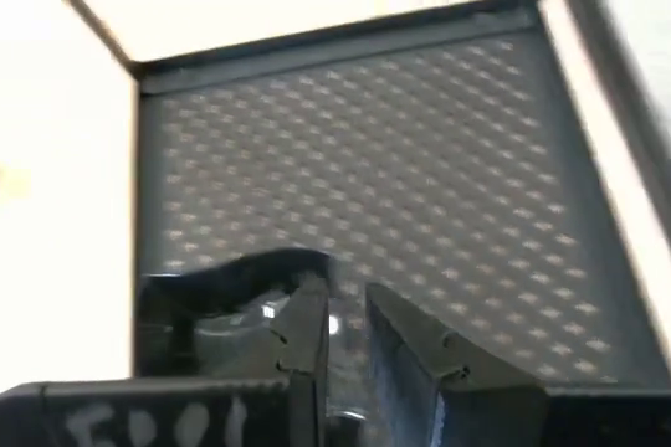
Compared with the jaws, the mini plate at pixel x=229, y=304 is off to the left.
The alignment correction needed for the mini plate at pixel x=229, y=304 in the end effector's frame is 0.051 metres to the left and 0.047 metres down.
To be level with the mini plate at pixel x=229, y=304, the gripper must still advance 0.075 metres.
